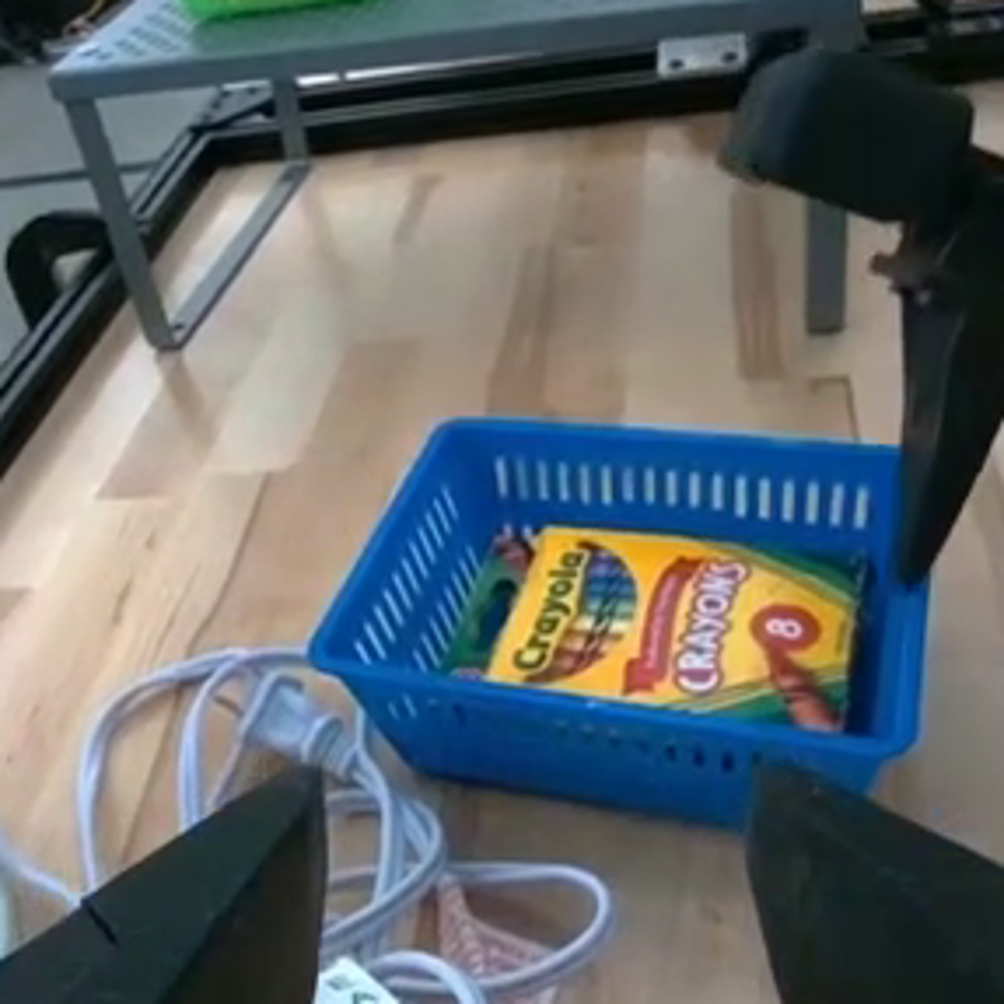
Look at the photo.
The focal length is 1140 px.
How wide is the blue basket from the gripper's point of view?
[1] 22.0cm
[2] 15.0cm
[2]

